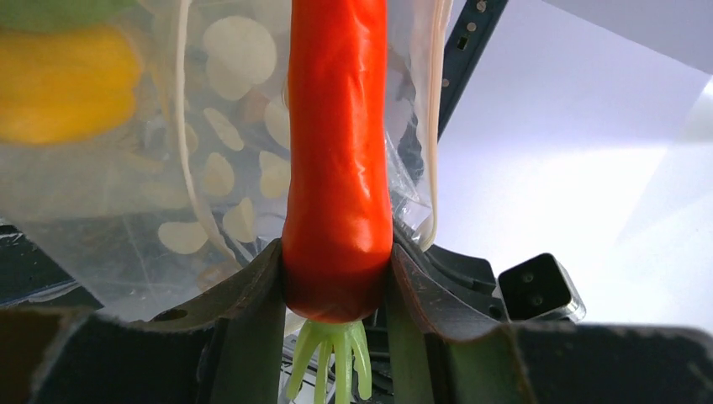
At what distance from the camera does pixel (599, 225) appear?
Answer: 85.4 centimetres
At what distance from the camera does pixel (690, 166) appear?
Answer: 82.9 centimetres
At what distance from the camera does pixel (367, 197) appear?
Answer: 11.5 centimetres
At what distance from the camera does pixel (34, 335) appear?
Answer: 3.3 centimetres
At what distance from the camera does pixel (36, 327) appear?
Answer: 3.3 centimetres
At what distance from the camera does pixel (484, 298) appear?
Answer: 20.9 centimetres
